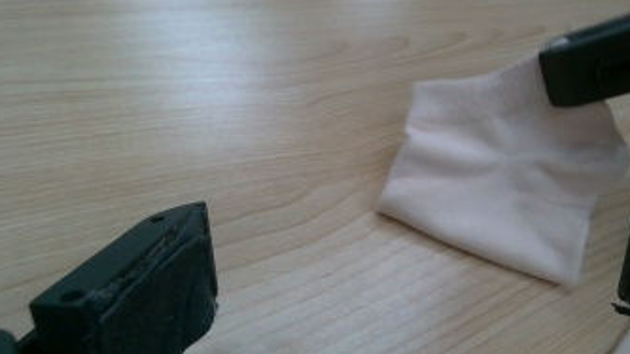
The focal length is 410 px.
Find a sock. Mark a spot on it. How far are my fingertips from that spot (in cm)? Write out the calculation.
Where the fingertips would meet: pixel (411, 233), depth ≈ 11.2 cm
Sock: pixel (509, 161), depth ≈ 16.8 cm
Forward = object depth - fingertip depth = 16.8 - 11.2 = 5.6 cm
Right of the fingertips ≈ 4.5 cm
Down from the fingertips ≈ -2.6 cm
Total distance = √(forward² + right² + down²) = √(5.6² + 4.5² + (-2.6)²) = 7.6 cm
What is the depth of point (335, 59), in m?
0.220
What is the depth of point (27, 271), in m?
0.115
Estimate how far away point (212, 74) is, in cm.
18.8
